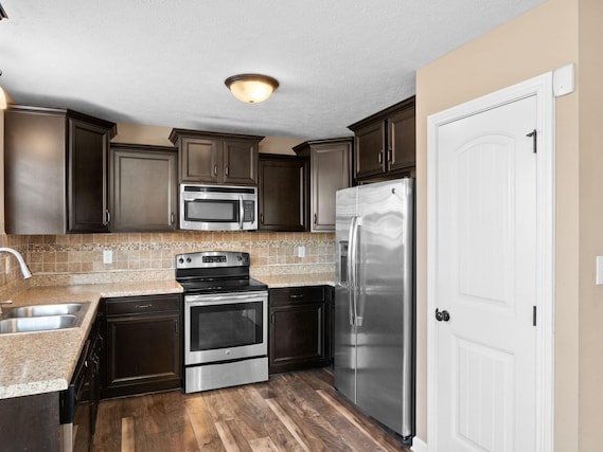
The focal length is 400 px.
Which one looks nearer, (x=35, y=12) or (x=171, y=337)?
(x=35, y=12)

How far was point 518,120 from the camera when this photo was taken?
1.85 metres

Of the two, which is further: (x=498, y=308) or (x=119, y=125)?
(x=119, y=125)

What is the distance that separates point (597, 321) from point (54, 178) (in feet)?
11.0

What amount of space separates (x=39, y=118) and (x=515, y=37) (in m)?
3.05

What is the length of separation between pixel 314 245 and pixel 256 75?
2411 mm

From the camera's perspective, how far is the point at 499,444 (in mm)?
1961

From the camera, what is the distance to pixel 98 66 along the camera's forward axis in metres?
2.33

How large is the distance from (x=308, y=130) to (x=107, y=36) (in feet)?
7.51

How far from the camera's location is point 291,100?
3017mm

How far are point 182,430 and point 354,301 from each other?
1.51 m

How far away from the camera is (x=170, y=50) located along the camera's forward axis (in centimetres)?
215

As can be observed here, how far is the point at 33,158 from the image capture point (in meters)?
2.81

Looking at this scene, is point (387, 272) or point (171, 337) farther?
point (171, 337)

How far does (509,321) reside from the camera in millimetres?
1896

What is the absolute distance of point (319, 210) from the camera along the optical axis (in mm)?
4030

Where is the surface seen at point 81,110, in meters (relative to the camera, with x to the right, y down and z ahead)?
(-1.81, -0.95, 3.19)

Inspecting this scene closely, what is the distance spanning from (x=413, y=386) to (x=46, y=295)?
2698 mm

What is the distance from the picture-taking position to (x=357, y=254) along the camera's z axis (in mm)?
2980

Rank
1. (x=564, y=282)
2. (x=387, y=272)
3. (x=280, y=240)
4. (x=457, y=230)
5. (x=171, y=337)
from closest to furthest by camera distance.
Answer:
(x=564, y=282) → (x=457, y=230) → (x=387, y=272) → (x=171, y=337) → (x=280, y=240)

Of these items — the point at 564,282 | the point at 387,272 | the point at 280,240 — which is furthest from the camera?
the point at 280,240

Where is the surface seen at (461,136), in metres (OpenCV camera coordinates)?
(0.85, -0.48, 2.15)

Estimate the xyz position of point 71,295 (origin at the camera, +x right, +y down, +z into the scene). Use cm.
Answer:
(-173, 52, 291)
